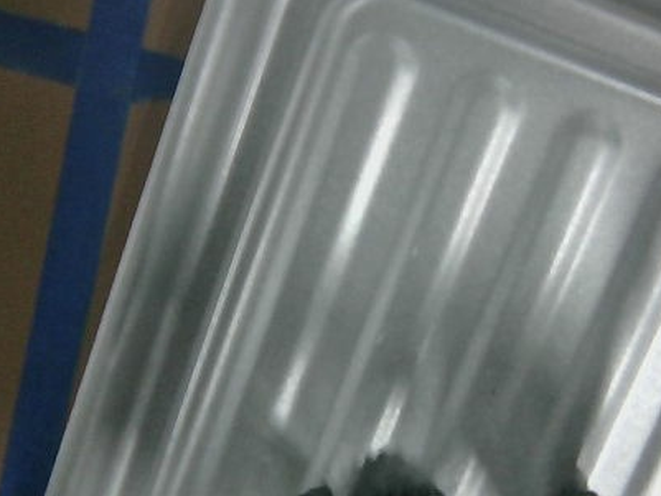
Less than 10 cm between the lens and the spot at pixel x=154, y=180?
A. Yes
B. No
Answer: B. No
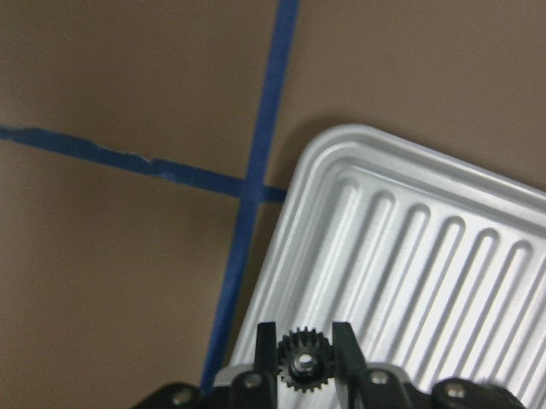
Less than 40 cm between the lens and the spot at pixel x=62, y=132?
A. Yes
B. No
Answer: A. Yes
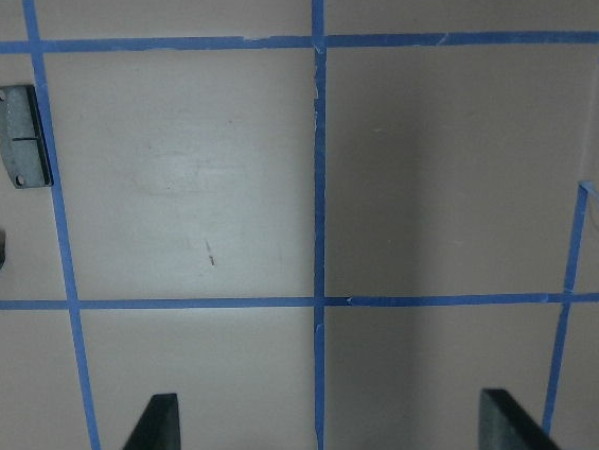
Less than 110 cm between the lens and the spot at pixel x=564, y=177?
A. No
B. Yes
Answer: B. Yes
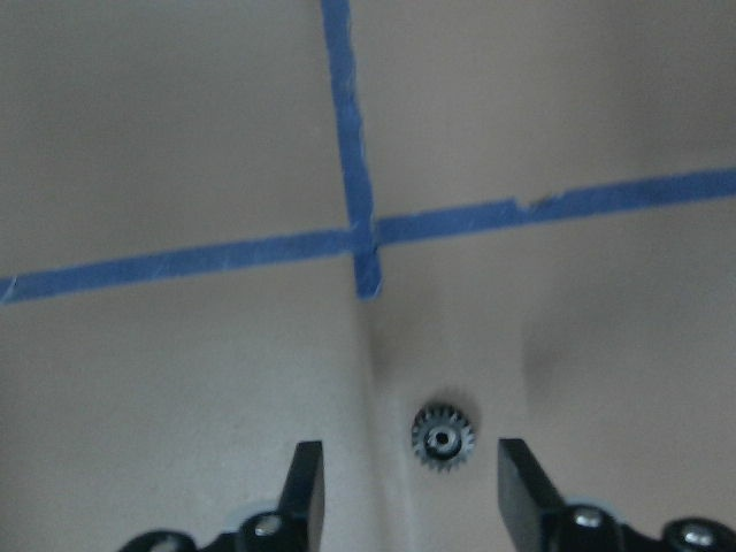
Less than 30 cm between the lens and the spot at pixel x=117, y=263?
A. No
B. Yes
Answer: B. Yes
